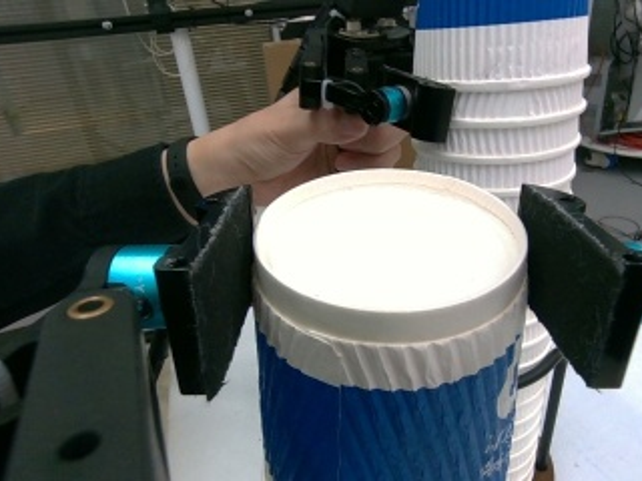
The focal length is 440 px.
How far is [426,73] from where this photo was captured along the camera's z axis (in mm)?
190

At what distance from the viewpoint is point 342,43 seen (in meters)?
0.235

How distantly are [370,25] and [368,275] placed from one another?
212 millimetres

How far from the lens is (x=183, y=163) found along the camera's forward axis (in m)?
0.302

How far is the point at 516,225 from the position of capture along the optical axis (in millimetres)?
93

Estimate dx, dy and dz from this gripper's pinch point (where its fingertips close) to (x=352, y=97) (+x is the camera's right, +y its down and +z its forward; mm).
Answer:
(-3, -69, 80)

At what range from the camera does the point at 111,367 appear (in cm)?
5.9

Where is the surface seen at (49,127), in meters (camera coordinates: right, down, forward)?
(-1.320, -0.553, 2.209)

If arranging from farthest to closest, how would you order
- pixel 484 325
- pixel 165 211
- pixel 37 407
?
pixel 165 211 > pixel 484 325 > pixel 37 407

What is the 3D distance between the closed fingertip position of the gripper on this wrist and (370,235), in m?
0.020

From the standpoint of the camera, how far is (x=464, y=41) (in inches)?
6.72

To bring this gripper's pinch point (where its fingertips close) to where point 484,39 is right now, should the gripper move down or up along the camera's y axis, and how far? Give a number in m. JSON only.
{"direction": "up", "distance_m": 0.086}

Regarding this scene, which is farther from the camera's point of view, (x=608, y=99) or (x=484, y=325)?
(x=608, y=99)

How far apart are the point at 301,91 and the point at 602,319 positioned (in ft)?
0.553

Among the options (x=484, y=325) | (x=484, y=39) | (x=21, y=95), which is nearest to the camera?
(x=484, y=325)

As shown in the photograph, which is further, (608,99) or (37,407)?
(608,99)

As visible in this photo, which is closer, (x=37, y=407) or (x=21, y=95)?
(x=37, y=407)

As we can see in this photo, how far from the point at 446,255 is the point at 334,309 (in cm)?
2.8

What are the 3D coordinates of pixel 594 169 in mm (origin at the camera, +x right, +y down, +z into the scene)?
(1675, -436, 2545)

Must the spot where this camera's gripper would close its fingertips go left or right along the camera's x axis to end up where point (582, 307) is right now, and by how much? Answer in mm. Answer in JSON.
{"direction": "right", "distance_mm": 31}

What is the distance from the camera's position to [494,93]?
170 mm

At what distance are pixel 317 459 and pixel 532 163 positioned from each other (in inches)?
5.94

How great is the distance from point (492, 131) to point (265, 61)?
1840 millimetres

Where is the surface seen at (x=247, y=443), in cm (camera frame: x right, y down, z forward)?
(-6.0, 16.8, 36.4)

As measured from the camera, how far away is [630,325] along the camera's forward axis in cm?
7.0

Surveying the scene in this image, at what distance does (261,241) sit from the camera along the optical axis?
9.3 cm

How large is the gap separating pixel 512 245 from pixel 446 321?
28 millimetres
